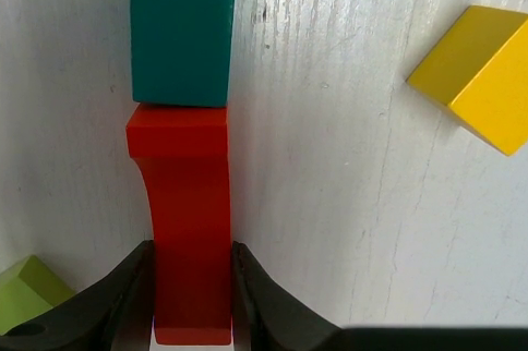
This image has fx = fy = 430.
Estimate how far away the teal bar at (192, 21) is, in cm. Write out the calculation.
Physical size ≈ 2.4 cm
Endpoints: (131, 21), (231, 21)
Size in pixels = 231 − 131 = 100 px
Depth = focal length × physical size ÷ size in pixels = 430 × 2.4 ÷ 100 = 10.3 cm
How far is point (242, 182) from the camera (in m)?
0.139
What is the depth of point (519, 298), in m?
0.165
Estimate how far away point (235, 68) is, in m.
0.121
